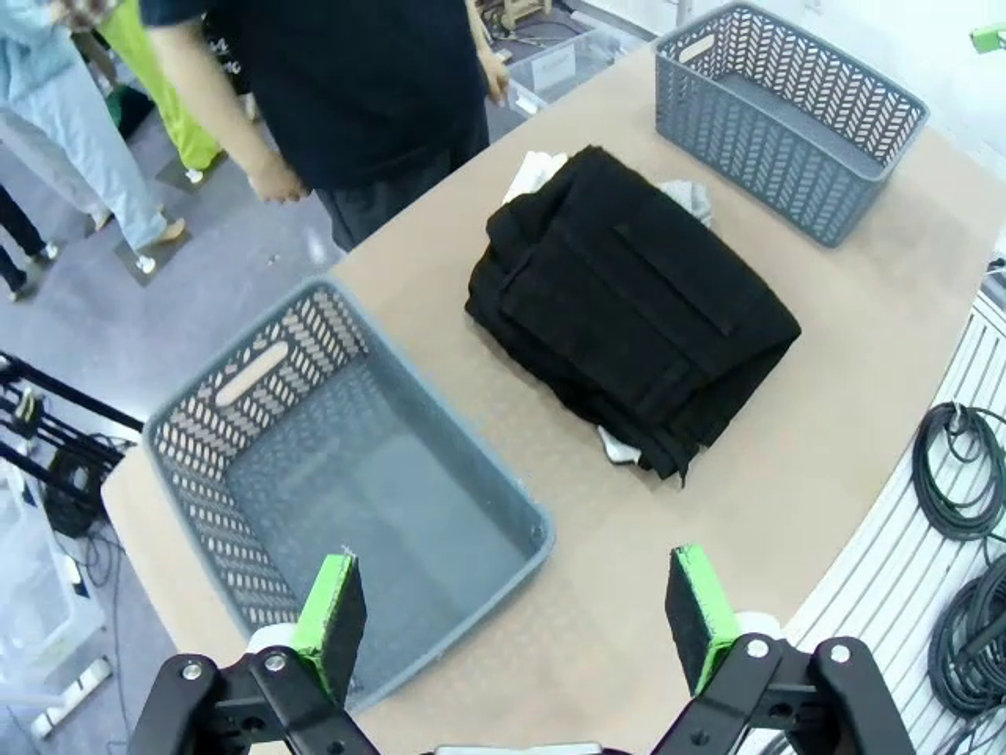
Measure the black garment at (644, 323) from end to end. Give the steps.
Real size: about 27.8 cm
Opposite edges: (507, 206), (741, 406)
Size in pixels = sqrt((741 - 507)^2 + (406 - 206)^2) = 308 px
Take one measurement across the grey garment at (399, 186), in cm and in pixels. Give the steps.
Real size: about 30.8 cm
Opposite edges: (331, 221), (488, 141)
Size in pixels = sqrt((488 - 331)^2 + (221 - 141)^2) = 176 px
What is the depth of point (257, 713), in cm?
8.4
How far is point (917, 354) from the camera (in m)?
0.497
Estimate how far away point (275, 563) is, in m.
0.491
